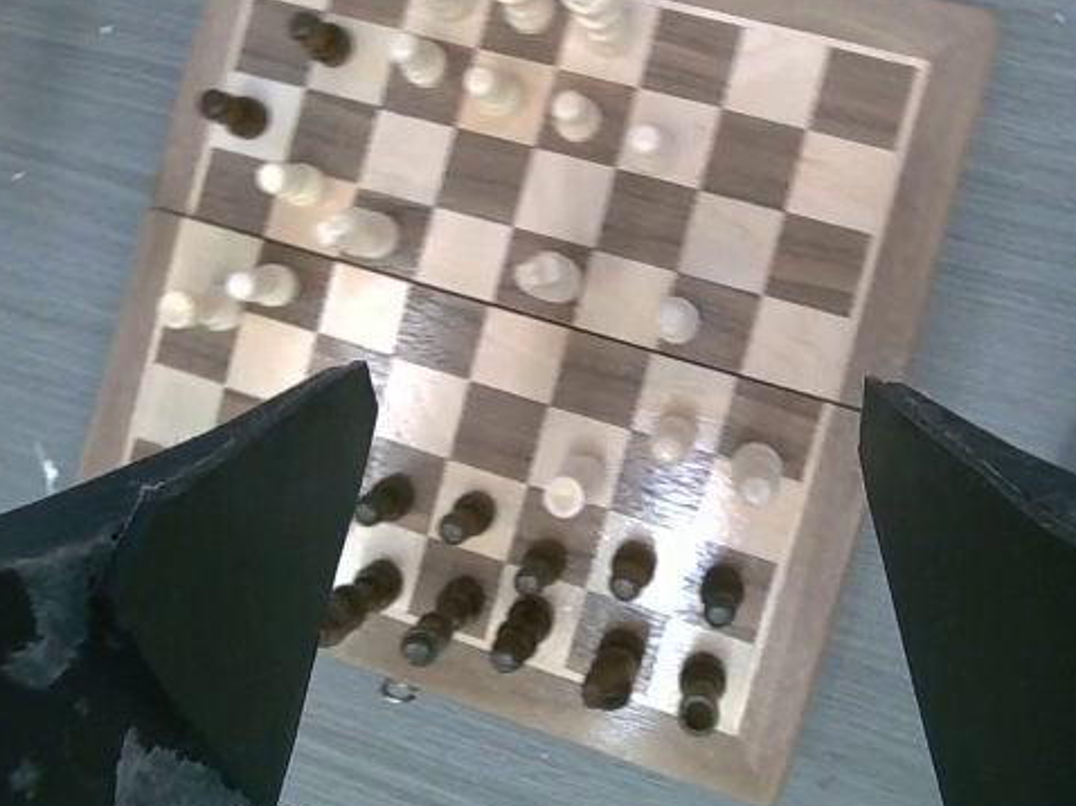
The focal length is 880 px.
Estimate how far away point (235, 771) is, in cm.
10.1
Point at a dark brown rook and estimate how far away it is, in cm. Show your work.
Pixel: (241, 115)
Edge pixels: (199, 106), (267, 123)
Apparent size = √((267 − 199)² + (123 − 106)²) = 70 px
Physical size ≈ 2.5 cm
Distance from the camera = focal length × physical size ÷ apparent size = 880 × 2.5 ÷ 70 = 31.4 cm
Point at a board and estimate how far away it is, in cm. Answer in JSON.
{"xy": [811, 93], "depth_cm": 30.4}
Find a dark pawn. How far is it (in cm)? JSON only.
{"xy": [325, 43], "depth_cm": 31.1}
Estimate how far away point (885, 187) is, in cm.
30.0
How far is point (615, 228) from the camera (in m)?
0.311
